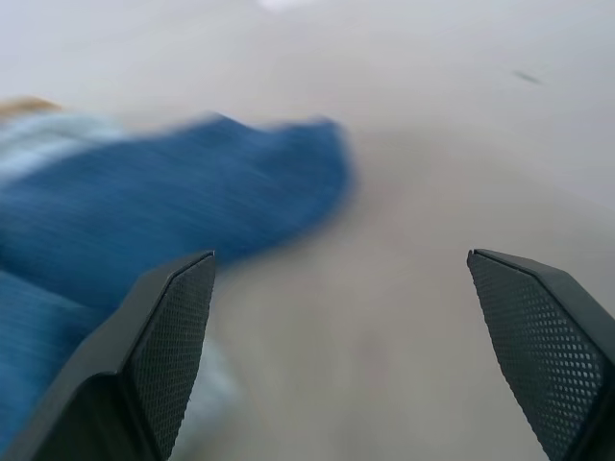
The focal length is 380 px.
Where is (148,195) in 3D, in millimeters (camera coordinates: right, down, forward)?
(-65, -15, 153)

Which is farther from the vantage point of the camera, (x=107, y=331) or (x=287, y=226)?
(x=287, y=226)

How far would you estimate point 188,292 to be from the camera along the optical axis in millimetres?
81

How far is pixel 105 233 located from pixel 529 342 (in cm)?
13.6

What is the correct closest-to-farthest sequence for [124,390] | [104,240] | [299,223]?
[124,390]
[104,240]
[299,223]

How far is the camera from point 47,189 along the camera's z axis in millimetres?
145

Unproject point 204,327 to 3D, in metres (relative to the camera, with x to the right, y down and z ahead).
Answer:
(-0.026, 0.023, 0.092)

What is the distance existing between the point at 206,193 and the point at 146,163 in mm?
31

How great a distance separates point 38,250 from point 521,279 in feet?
0.475

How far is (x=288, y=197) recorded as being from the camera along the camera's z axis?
0.170m

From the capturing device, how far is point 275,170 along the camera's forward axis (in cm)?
17.3

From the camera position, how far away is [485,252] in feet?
0.314

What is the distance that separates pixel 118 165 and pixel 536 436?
168 millimetres

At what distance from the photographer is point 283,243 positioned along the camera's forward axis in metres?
0.167

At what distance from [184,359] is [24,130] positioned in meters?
0.166

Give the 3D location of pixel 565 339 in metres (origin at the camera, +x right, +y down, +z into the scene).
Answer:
(0.045, 0.019, 0.065)

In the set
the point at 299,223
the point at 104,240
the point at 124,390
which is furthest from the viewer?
the point at 299,223

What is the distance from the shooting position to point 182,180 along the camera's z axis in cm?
16.1

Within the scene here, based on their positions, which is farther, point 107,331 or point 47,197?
point 47,197

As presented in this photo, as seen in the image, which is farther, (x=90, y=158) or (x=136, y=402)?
(x=90, y=158)

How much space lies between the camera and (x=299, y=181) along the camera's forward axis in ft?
0.574

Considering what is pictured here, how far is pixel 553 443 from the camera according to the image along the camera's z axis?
0.221ft
